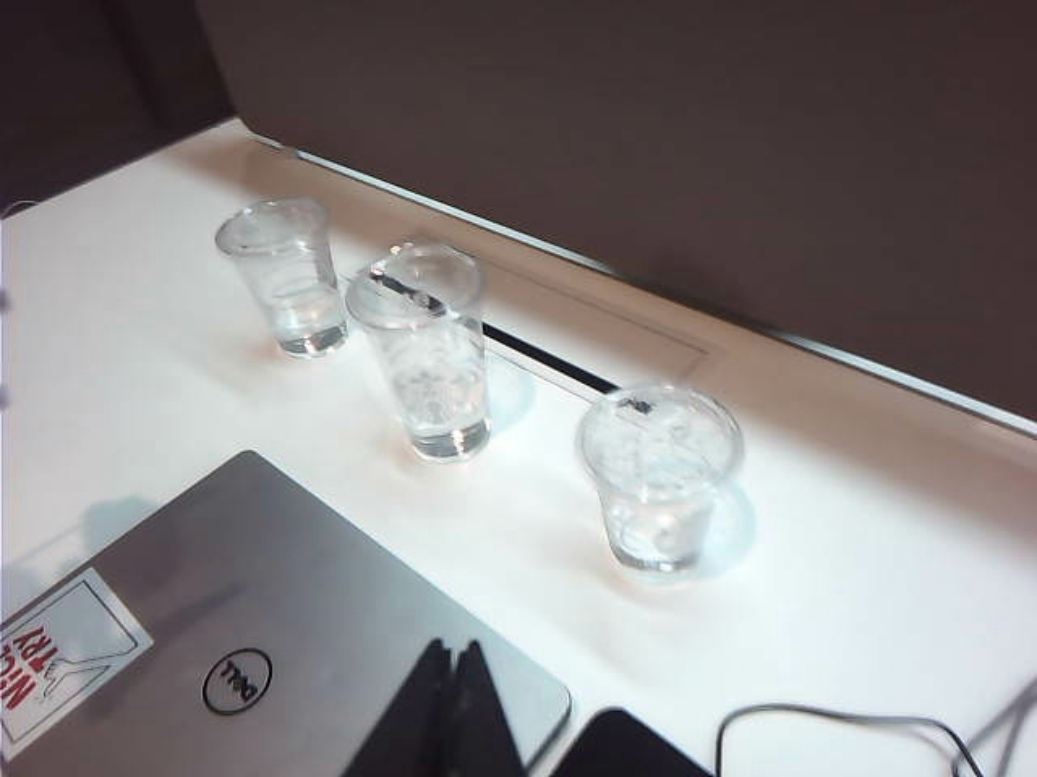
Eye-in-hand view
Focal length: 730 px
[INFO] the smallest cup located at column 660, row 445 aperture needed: 8.3cm
